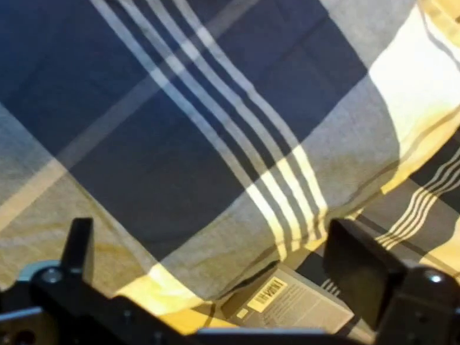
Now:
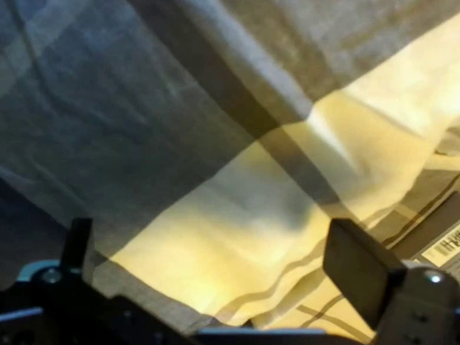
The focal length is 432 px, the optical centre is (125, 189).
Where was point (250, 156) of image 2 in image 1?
hidden
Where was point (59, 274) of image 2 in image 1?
on the gripper
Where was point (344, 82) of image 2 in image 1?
hidden
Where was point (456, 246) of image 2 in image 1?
[269, 296]
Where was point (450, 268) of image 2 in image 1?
[268, 311]
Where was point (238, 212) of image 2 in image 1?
out of view
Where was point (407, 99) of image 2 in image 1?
hidden
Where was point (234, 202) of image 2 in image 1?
out of view
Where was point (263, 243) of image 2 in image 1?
out of view
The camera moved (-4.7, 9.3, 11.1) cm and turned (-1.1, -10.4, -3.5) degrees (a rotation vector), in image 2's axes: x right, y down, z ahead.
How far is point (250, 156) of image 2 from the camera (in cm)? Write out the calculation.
Same point in image 1: hidden, so can't triangulate
Estimated depth ≈ 14.6 cm
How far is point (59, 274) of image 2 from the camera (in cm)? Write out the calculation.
Same point in image 1: it moves with the camera, so can't triangulate
Estimated depth ≈ 11.6 cm
